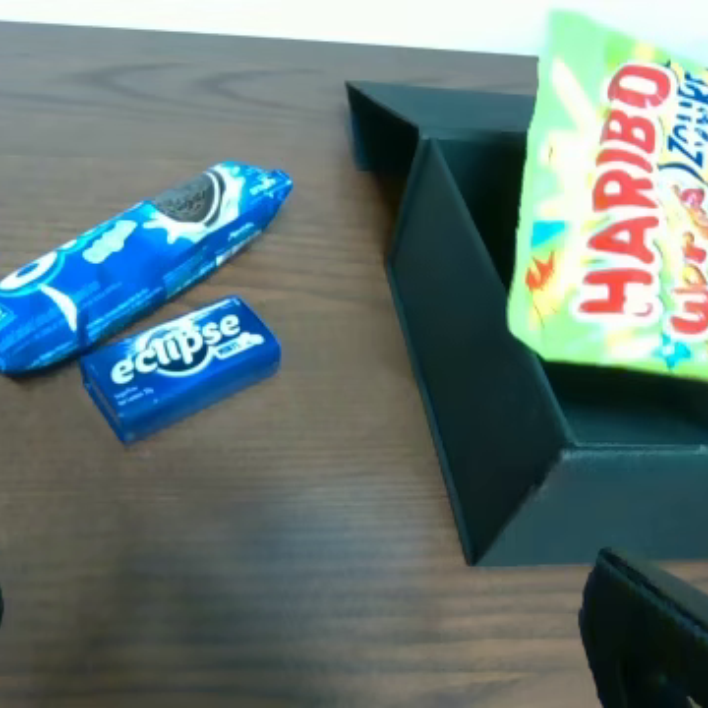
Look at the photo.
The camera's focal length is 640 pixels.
**How far is the thin blue packet at column 30, row 323 from my fingertips?
A. 19.0 cm
B. 10.0 cm**
A

**Calculate the end-effector-frame translation, excluding approach, that aligns the gripper with the Haribo packet at column 699, row 276.
A. right: 14.1 cm, up: 0.2 cm
B. left: 14.1 cm, up: 0.2 cm**
A

**The Haribo packet at column 699, row 276 — how far ahead of the fingertips along the approach axis?
A. 4.8 cm
B. 6.8 cm
C. 13.5 cm
D. 9.6 cm**
C

